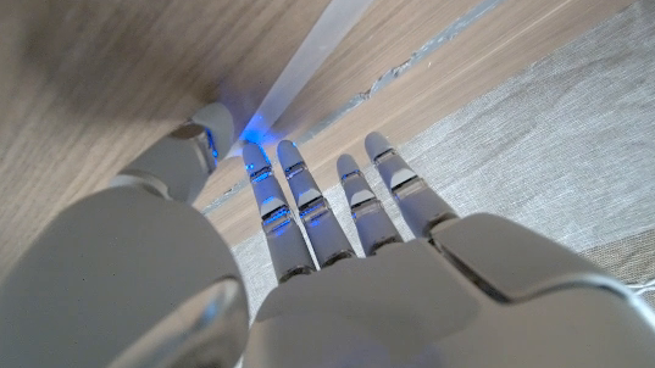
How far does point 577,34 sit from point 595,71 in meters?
0.046

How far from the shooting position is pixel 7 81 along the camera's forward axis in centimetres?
6.9

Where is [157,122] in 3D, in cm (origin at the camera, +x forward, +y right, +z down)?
(11.4, -7.5, -2.5)

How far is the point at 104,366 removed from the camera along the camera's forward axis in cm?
3.9

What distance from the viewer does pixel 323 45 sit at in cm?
12.6

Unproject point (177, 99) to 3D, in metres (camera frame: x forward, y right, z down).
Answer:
(0.109, -0.062, -0.032)

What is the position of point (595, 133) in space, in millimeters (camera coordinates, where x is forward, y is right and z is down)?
(356, 321, -56)

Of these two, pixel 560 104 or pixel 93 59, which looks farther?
pixel 560 104

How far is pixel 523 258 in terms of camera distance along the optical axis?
0.217ft

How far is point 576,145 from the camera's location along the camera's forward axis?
1.192 ft

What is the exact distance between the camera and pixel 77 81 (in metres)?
0.079

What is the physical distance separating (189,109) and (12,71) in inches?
2.15

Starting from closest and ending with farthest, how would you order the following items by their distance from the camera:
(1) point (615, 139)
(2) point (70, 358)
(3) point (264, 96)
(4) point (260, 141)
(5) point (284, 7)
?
(2) point (70, 358), (5) point (284, 7), (3) point (264, 96), (4) point (260, 141), (1) point (615, 139)

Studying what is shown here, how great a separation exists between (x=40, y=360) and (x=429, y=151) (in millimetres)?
448

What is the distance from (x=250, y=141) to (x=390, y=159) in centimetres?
8.6

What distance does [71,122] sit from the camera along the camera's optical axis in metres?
0.091

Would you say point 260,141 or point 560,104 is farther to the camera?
point 560,104

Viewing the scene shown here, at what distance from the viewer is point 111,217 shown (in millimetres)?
54

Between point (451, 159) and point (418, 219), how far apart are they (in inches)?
13.90

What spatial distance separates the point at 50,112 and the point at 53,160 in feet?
0.097

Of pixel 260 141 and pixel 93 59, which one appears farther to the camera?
pixel 260 141

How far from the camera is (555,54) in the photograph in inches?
14.88

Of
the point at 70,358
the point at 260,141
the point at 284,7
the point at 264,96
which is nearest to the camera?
the point at 70,358
